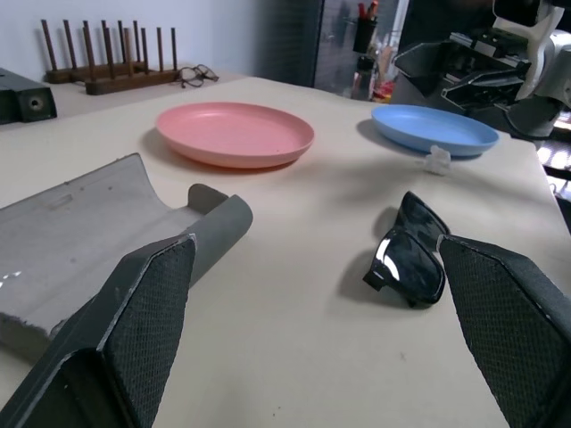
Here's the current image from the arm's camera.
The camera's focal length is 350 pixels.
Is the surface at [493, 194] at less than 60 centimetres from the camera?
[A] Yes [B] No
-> A
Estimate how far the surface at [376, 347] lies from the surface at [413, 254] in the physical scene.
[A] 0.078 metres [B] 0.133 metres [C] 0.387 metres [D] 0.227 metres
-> A
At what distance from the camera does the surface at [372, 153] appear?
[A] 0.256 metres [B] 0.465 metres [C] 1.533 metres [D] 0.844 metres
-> B
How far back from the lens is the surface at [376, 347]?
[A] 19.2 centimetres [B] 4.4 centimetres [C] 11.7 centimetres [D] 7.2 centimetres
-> A
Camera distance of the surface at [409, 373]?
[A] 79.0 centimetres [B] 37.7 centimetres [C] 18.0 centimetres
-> C
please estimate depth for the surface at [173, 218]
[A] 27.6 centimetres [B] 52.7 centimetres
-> A
